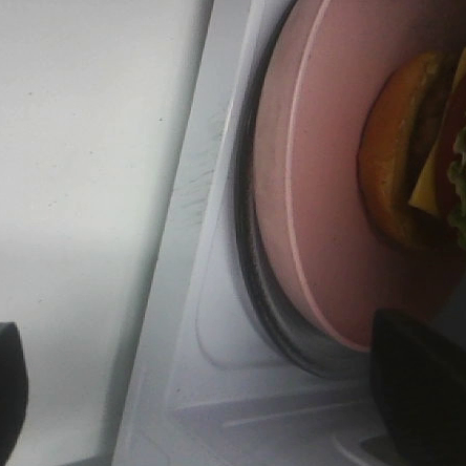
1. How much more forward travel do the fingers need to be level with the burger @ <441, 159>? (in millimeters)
124 mm
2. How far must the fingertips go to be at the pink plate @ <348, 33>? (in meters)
0.191 m
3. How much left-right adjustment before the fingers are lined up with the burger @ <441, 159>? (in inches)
right 4.5 in
